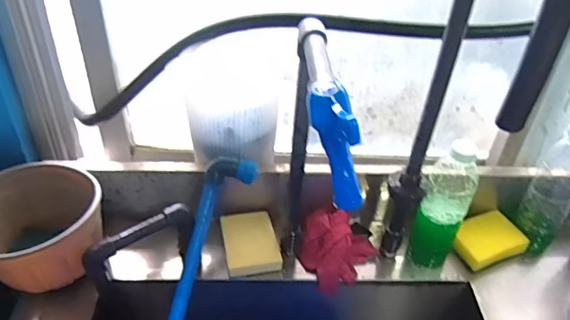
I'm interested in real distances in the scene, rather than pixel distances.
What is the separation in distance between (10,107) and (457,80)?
66.3cm

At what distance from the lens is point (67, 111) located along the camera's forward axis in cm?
77.6

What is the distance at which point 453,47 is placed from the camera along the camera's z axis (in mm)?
495

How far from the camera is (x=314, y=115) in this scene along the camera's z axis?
0.325m

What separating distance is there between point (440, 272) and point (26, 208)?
0.606m

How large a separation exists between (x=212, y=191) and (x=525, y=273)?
0.490m

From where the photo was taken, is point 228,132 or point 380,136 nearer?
point 228,132

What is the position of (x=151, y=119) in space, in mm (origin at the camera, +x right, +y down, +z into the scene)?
(-227, -69, 811)

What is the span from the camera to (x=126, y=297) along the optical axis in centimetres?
69.2

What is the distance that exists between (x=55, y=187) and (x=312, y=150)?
41.3cm

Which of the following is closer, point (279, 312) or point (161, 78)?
point (279, 312)

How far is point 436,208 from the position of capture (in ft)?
2.185

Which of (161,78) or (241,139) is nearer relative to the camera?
(241,139)

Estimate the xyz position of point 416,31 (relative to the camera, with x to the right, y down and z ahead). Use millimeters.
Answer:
(175, -171, 632)

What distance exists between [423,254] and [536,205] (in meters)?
0.181

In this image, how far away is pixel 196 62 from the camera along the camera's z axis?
67.0cm

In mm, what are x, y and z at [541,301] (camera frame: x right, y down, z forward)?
(368, 204, 685)

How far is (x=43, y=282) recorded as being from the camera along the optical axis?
610mm

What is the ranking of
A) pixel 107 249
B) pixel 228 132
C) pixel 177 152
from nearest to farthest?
pixel 107 249 < pixel 228 132 < pixel 177 152

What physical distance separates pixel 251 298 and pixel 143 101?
36.5 centimetres

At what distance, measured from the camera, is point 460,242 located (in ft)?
2.305

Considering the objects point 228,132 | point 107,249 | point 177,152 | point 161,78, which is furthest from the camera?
point 177,152

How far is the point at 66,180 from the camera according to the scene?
2.161 feet
